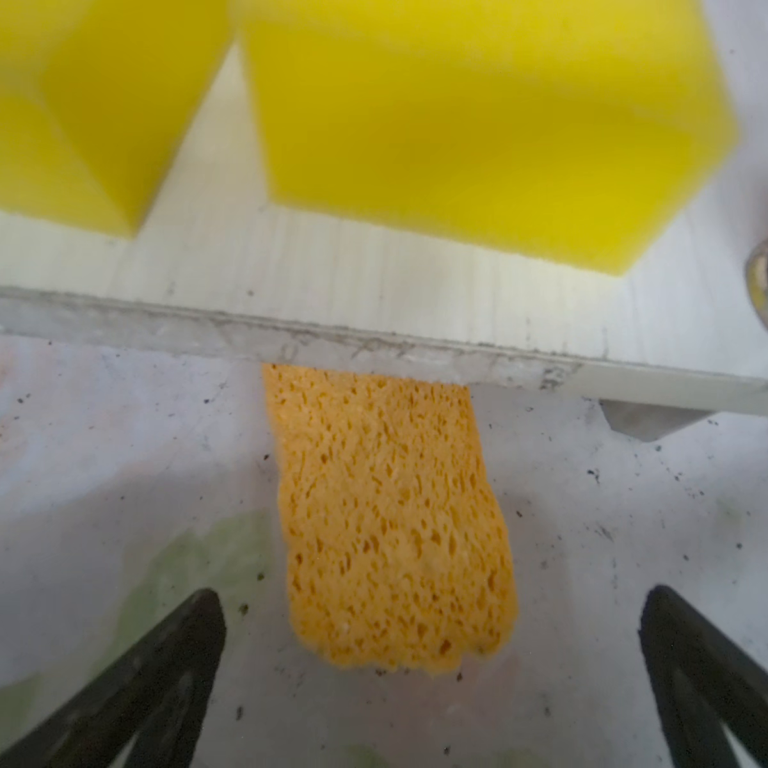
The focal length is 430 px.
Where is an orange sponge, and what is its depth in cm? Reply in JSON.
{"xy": [392, 506], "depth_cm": 9.6}
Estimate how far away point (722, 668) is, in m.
0.071
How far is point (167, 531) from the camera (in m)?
0.113
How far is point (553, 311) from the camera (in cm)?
8.1
